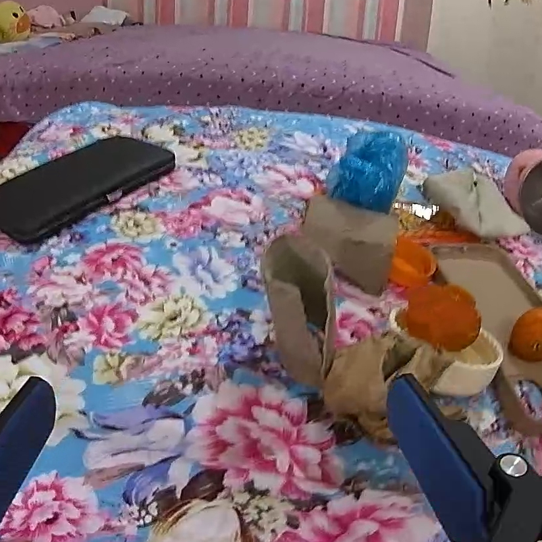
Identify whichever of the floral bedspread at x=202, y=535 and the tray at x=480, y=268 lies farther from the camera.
the tray

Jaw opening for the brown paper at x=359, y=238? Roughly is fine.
approximately 2 in

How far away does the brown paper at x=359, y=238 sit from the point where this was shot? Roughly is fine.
approximately 8 in

